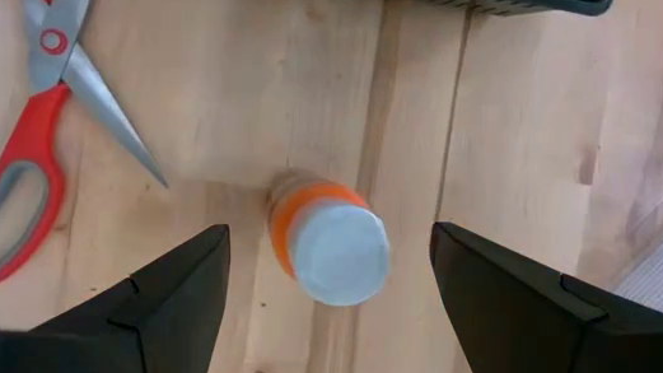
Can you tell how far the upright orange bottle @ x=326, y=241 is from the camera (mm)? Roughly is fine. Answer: 106
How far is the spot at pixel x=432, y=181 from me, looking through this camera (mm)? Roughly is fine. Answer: 217
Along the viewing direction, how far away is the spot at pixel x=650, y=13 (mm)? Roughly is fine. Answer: 234
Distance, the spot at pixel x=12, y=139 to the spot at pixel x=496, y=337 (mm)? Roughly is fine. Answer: 199
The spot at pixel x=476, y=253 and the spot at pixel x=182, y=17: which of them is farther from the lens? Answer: spot at pixel x=182, y=17
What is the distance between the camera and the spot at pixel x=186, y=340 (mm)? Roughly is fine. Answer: 75
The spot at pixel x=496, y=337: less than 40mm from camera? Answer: No
